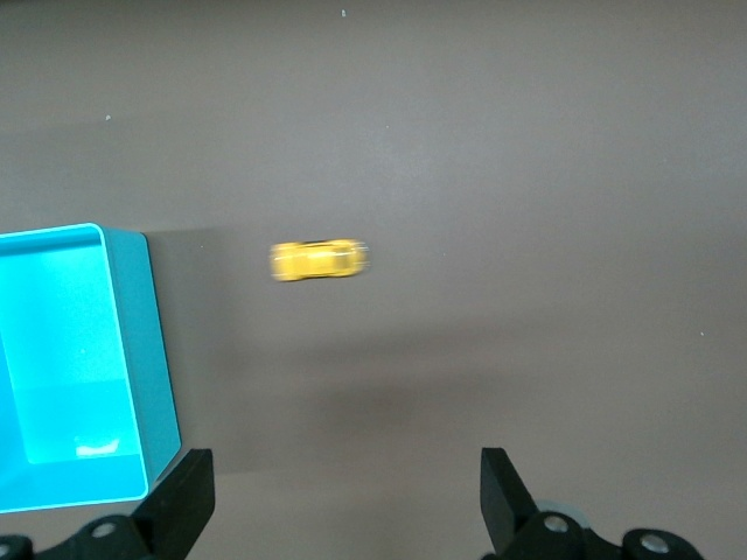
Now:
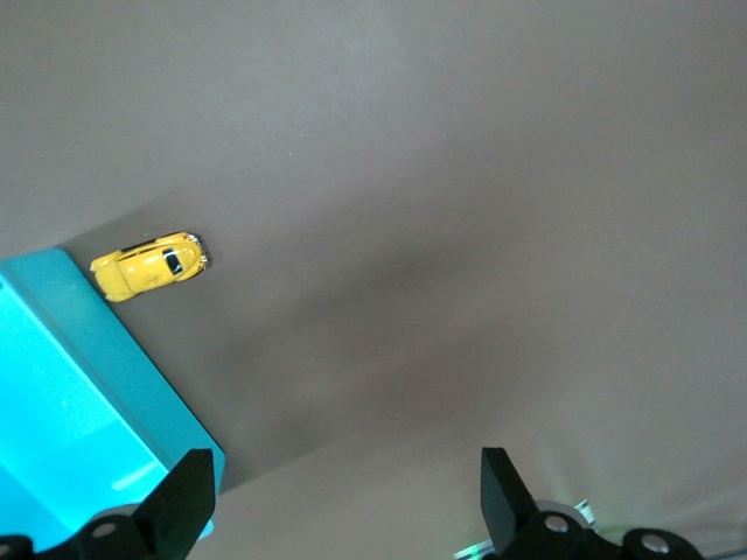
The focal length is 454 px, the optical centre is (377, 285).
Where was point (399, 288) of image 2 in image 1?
[372, 357]
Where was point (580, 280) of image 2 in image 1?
[518, 405]
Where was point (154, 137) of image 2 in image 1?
[239, 184]
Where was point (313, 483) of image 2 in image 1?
[242, 499]
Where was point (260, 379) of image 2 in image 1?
[237, 390]
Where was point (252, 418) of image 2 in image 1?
[217, 420]
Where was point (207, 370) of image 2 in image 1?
[200, 366]
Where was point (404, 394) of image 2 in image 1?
[345, 448]
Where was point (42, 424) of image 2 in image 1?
[58, 360]
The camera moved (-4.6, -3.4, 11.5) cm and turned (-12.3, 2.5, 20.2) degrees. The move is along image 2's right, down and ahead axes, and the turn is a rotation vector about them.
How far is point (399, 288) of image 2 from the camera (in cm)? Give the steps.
In image 1: (372, 357)
Lens distortion: small
Corrected for the turn = (372, 357) rotated by (12.3, -2.5, -20.2) degrees = (361, 262)
Shift in x = 361 - 399 = -38 px
Pixels from centre = 361 - 377 = -16 px
Depth = (focal length * move right - pixels from centre * move ahead) / shift = (454 * (-4.6) - (-16) * 11.5) / (-38) = (-2088.4 - (-184)) / (-38) = -1904.4 / (-38) = 50.1 cm
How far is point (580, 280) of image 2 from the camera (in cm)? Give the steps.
In image 1: (518, 405)
Lens distortion: small
Corrected for the turn = (518, 405) rotated by (12.3, -2.5, -20.2) degrees = (509, 256)
Shift in x = 509 - 580 = -71 px
Pixels from centre = 509 - 377 = 132 px
Depth = (focal length * move right - pixels from centre * move ahead) / shift = (454 * (-4.6) - 132 * 11.5) / (-71) = (-2088.4 - 1518) / (-71) = -3606.4 / (-71) = 50.8 cm
